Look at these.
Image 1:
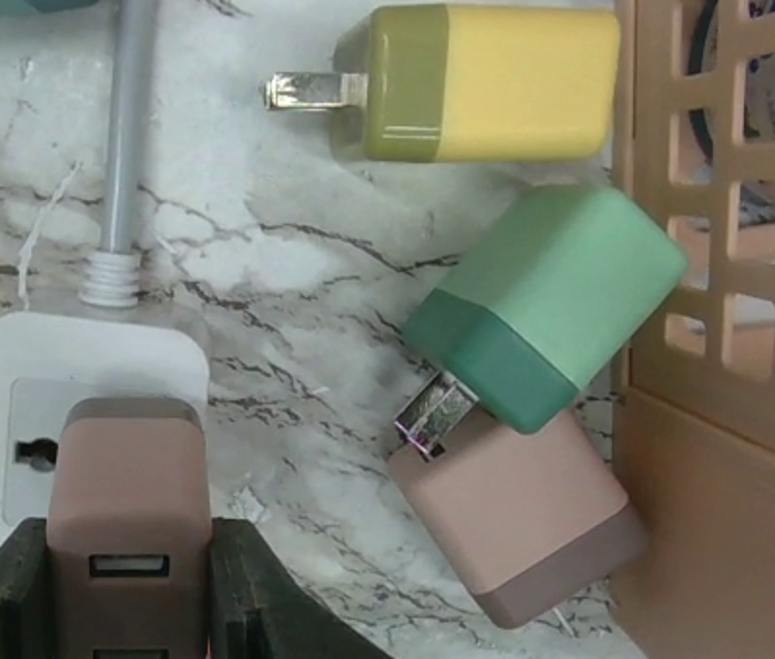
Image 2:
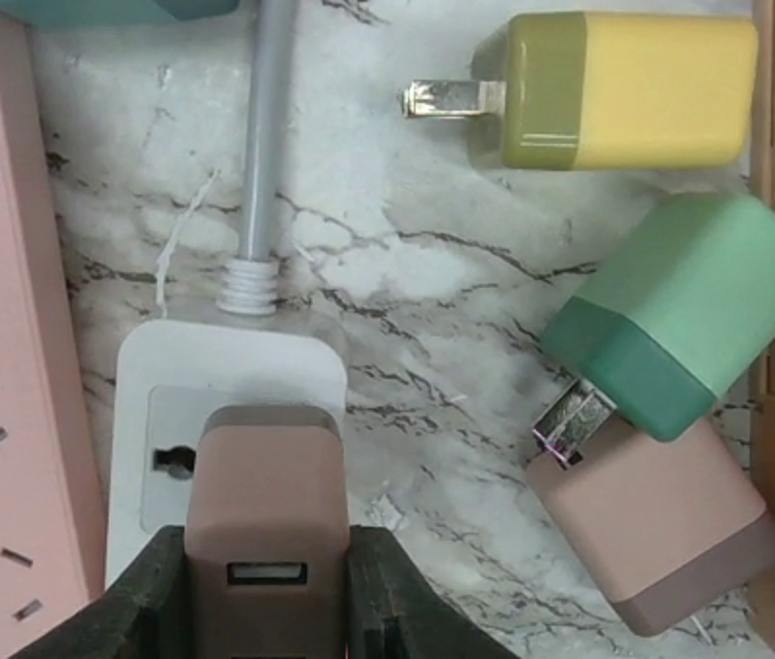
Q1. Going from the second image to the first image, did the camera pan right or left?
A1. Right

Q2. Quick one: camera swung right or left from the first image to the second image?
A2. Left

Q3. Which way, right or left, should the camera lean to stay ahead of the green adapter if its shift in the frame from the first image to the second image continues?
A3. Right

